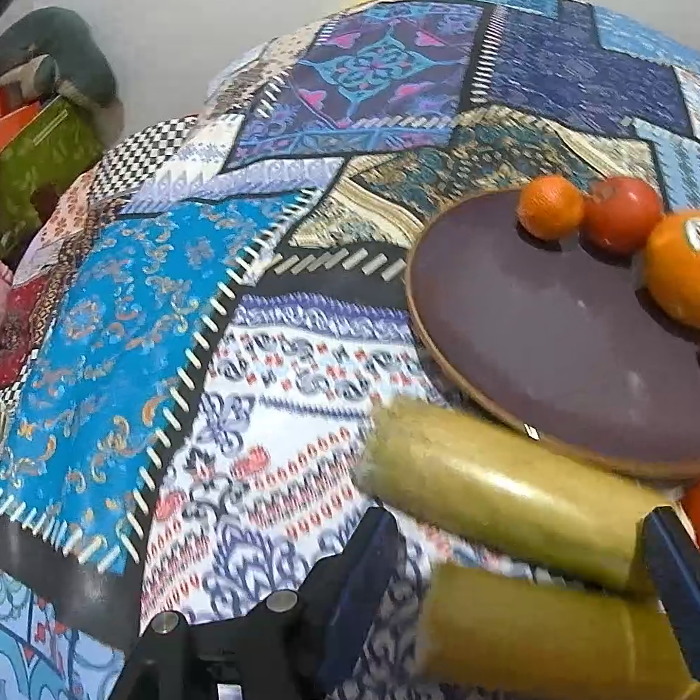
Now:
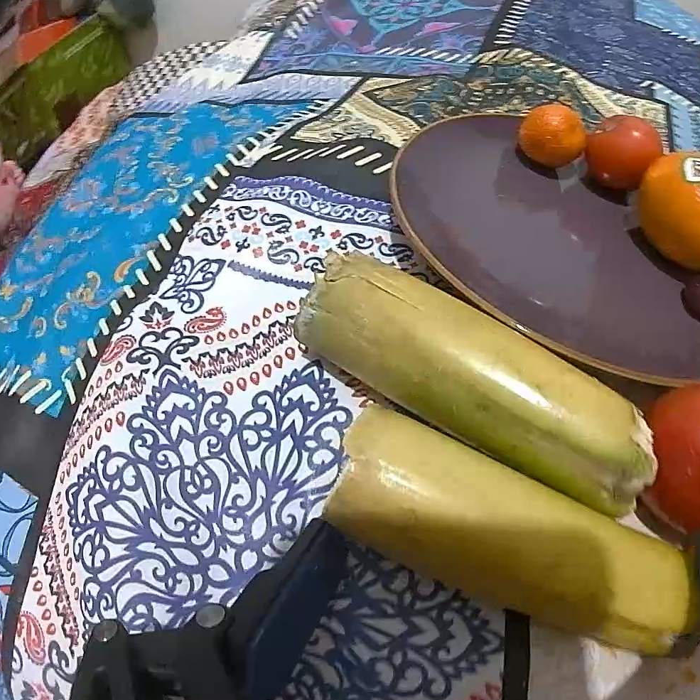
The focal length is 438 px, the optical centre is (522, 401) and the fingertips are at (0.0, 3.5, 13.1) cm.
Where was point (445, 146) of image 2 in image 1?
[453, 244]
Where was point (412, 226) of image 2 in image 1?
[436, 344]
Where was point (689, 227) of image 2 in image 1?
[699, 295]
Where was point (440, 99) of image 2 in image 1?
[430, 177]
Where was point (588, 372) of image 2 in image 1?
[629, 476]
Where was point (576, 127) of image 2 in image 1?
[574, 198]
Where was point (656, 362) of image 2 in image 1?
[685, 446]
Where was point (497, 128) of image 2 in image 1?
[499, 213]
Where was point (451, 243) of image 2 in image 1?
[477, 358]
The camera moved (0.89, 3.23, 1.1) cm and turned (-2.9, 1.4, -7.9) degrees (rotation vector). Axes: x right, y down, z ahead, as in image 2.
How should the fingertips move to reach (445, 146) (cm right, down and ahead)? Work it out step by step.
Match in image 1: (453, 244)
Lens distortion: too large to triangulate
Estimated depth: about 18.6 cm
Right of the camera: about -3.8 cm
Down from the camera: about -12.5 cm
Offset = (right, down, depth) - fingertips = (-3.8, -12.5, 18.6) - (0.0, 3.5, 13.1) = (-3.8, -16.0, 5.5) cm
Between the fingers? no
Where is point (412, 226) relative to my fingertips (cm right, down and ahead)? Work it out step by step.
Match in image 1: (436, 344)
Lens distortion: too large to triangulate
Estimated depth: about 14.0 cm
Right of the camera: about -3.8 cm
Down from the camera: about -6.1 cm
Offset = (right, down, depth) - fingertips = (-3.8, -6.1, 14.0) - (0.0, 3.5, 13.1) = (-3.8, -9.6, 0.9) cm
Between the fingers? no
